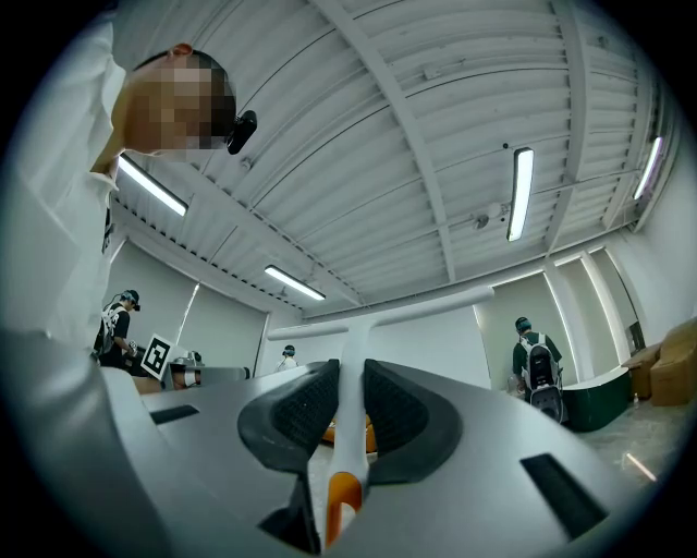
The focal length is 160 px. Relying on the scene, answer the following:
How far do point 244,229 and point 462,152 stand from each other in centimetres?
255.3

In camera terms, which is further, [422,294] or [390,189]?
[422,294]

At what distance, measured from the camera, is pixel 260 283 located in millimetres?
3455

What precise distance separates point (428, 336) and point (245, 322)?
154.55 inches

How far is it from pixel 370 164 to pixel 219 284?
11.796 feet

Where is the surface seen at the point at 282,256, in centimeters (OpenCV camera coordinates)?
(-114.6, -35.8, 255.8)

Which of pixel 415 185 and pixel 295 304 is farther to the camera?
pixel 295 304

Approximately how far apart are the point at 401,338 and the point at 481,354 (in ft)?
4.720

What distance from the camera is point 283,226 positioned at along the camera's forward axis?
204.5 cm

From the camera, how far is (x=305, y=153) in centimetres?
126.6

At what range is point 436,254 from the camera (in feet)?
8.050

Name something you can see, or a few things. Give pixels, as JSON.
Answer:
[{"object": "white handle", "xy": [352, 400]}]

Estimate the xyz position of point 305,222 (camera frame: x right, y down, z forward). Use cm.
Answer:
(-60.5, -71.6, 200.9)

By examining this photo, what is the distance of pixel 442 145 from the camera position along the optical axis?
45.05 inches

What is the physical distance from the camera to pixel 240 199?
65.39 inches

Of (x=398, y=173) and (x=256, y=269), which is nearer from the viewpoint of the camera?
(x=398, y=173)

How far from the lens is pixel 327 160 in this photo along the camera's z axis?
1349mm

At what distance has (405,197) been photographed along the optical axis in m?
1.663
